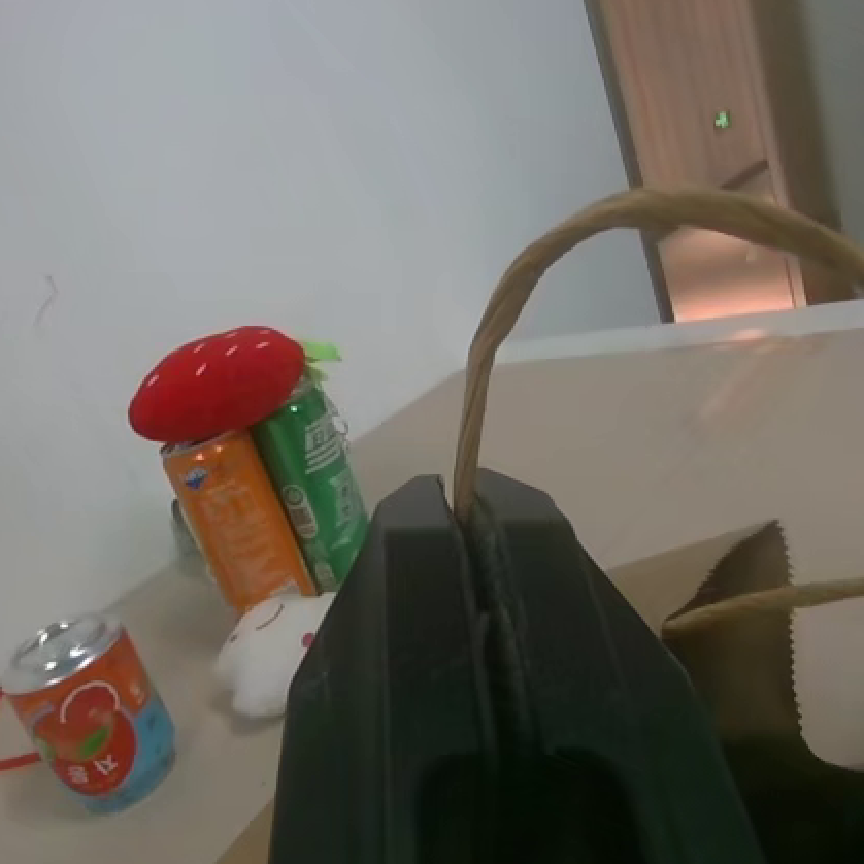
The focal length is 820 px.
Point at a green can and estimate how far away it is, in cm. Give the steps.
Pixel: (302, 446)
Edges: (282, 500), (352, 470)
Size in the image = √((352 - 282)² + (500 - 470)²) = 76 px
True size ≈ 5.1 cm
Distance from the camera = focal length · true size / size in the image = 820 · 5.1 / 76 = 55.0 cm
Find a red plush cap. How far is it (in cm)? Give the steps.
Pixel: (227, 380)
Edges: (128, 410), (305, 358)
Size in the image = √((305 - 128)² + (410 - 358)²) = 184 px
True size ≈ 11.0 cm
Distance from the camera = focal length · true size / size in the image = 820 · 11.0 / 184 = 49.0 cm
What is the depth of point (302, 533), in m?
0.535
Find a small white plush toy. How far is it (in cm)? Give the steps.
Pixel: (260, 658)
Edges: (239, 711), (289, 596)
Size in the image = √((289 - 239)² + (711 - 596)²) = 125 px
True size ≈ 7.2 cm
Distance from the camera = focal length · true size / size in the image = 820 · 7.2 / 125 = 47.2 cm
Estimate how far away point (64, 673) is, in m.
0.413
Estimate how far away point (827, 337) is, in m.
0.708
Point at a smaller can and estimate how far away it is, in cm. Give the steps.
Pixel: (77, 685)
Edges: (45, 628), (141, 796)
Size in the image = √((141 - 45)² + (796 - 628)²) = 193 px
True size ≈ 10.5 cm
Distance from the camera = focal length · true size / size in the image = 820 · 10.5 / 193 = 44.6 cm
